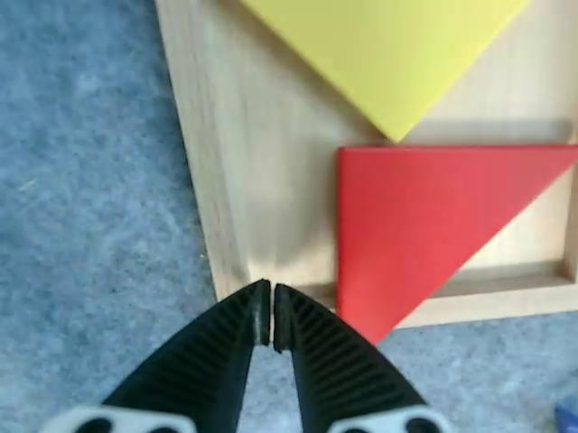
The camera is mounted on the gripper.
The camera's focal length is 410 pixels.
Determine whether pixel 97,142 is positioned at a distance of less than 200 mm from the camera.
yes
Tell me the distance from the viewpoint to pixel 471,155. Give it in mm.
112 mm
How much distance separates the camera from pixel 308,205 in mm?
125 mm
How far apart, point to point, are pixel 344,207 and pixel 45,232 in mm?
92 mm
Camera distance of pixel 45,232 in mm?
127 mm
